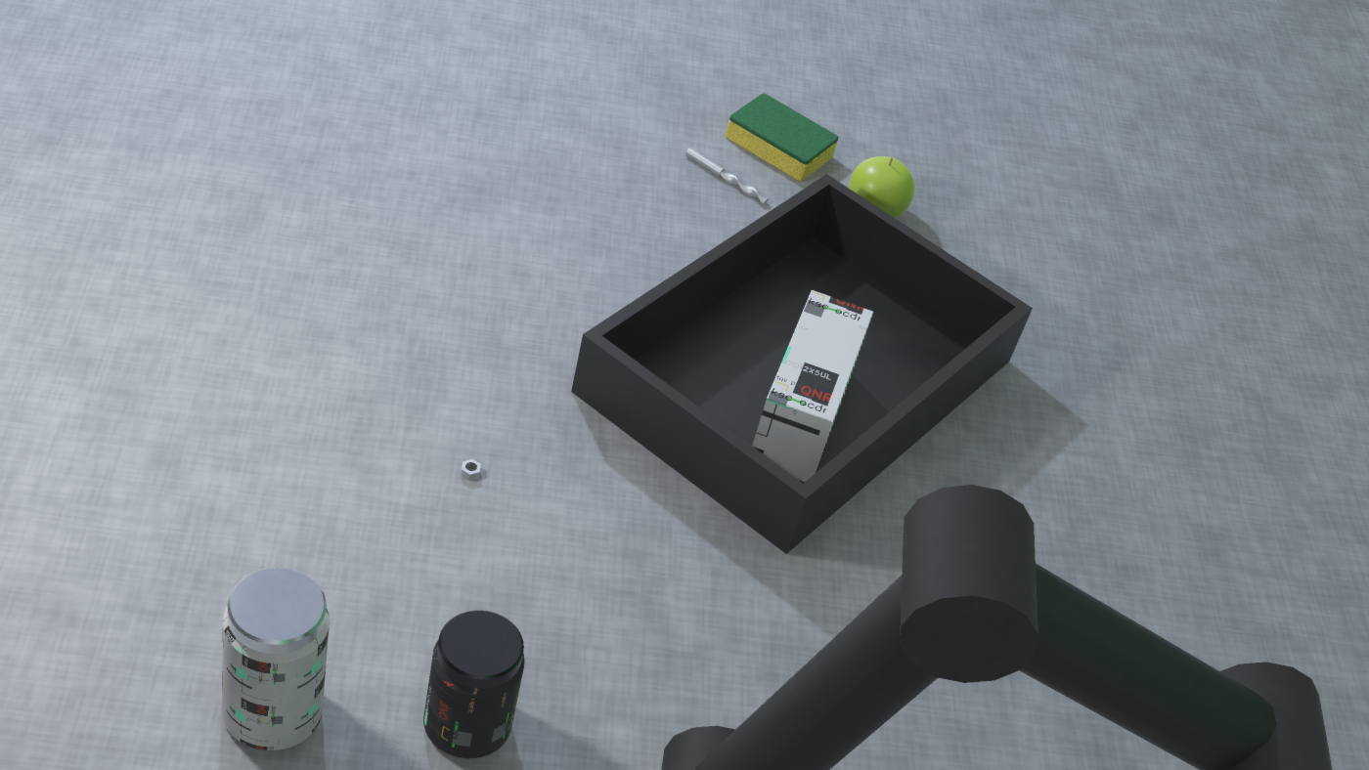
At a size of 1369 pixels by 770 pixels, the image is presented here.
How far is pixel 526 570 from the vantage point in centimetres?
153.6

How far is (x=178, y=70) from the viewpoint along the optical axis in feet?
6.313

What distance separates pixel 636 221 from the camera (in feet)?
6.196

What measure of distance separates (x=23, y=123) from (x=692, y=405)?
75.7 centimetres

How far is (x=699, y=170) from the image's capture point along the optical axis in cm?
196.9

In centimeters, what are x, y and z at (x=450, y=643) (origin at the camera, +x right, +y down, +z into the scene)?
(-17.3, 19.1, 133.6)

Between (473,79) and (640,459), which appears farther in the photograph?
(473,79)

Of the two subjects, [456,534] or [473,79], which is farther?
[473,79]

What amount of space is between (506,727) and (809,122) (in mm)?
885

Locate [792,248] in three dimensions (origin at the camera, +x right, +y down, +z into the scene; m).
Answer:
(0.113, -0.142, 1.893)

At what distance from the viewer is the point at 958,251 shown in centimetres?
195.3

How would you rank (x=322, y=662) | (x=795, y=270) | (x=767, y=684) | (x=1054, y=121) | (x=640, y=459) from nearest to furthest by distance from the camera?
(x=322, y=662) < (x=767, y=684) < (x=640, y=459) < (x=795, y=270) < (x=1054, y=121)

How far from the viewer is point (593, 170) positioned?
6.349 feet

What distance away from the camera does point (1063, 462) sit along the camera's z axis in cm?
175.1

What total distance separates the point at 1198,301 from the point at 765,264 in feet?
1.605

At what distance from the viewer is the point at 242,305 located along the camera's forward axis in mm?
1695

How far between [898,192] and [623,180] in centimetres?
29.2
